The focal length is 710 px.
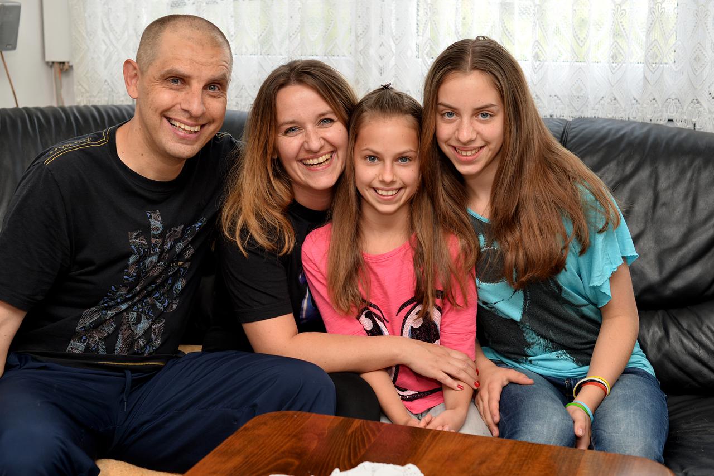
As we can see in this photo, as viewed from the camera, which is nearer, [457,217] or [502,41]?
[457,217]

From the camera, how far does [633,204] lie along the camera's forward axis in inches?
77.4

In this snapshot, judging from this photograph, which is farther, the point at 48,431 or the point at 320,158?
the point at 320,158

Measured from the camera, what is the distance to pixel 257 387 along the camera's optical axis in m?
1.52

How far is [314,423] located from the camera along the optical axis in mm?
1229

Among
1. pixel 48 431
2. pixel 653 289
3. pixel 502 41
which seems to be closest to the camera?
pixel 48 431

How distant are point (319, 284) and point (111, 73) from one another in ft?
5.12

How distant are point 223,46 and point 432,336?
86 cm

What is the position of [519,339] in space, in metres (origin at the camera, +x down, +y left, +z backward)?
(0.25, -0.39, -1.72)

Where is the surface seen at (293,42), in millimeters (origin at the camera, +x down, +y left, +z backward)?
(-714, 233, -2586)

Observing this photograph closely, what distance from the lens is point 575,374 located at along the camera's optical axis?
168 centimetres

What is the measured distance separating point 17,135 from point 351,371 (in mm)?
1271

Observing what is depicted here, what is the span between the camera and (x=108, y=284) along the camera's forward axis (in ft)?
5.35

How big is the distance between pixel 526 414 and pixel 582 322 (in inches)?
12.3

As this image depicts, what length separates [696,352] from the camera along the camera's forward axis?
1.86 metres

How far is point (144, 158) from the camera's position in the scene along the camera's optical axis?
166 cm

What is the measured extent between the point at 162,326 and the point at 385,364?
542mm

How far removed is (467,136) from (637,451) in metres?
0.75

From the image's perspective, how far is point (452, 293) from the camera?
5.53ft

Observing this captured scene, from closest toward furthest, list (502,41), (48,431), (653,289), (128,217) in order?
(48,431) < (128,217) < (653,289) < (502,41)

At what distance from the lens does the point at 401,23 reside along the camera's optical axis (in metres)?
2.40

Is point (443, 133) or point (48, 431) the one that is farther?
point (443, 133)

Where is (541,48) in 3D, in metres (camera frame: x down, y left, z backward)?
(-0.61, -0.60, -2.31)
